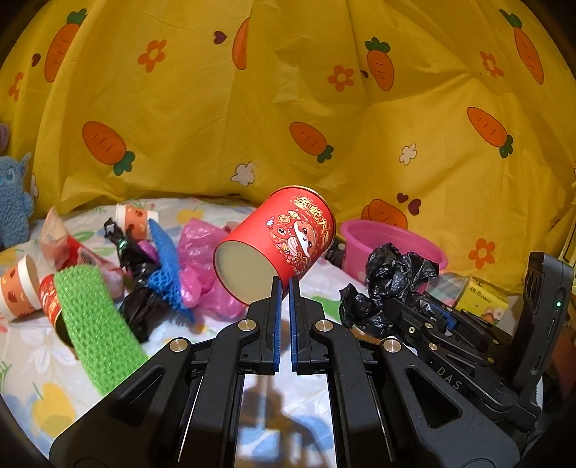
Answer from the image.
The object referred to as the red paper cup located at column 287, row 234 is roughly 3.9 in long.
The breadth of the red paper cup located at column 287, row 234 is about 2.1 in.
Measured from the camera, the farther of the red paper cup located at column 287, row 234 and the pink plastic bag located at column 194, row 273 is the pink plastic bag.
